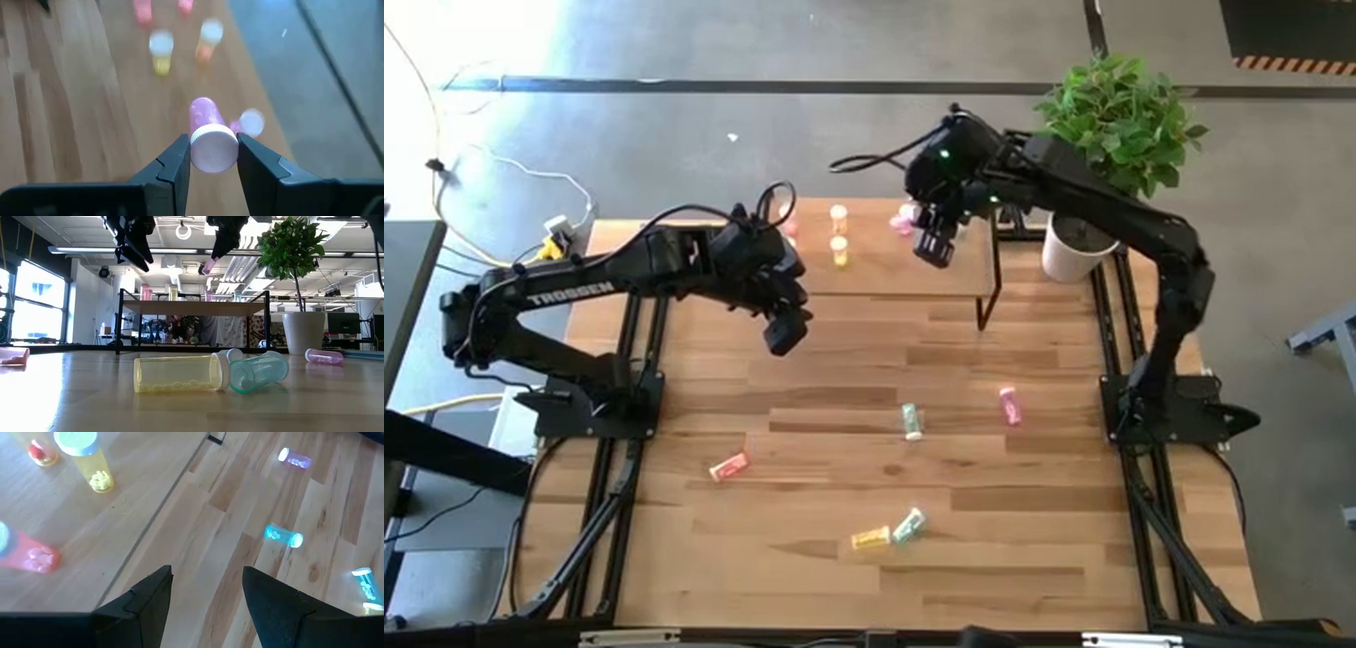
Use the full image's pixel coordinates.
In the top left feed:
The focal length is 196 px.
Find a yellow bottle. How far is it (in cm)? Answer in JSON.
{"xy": [161, 53], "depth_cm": 21.4}
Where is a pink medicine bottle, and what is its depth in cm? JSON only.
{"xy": [209, 137], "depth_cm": 9.5}
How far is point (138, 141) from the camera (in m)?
0.243
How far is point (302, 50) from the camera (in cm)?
154.4
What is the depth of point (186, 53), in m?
0.286
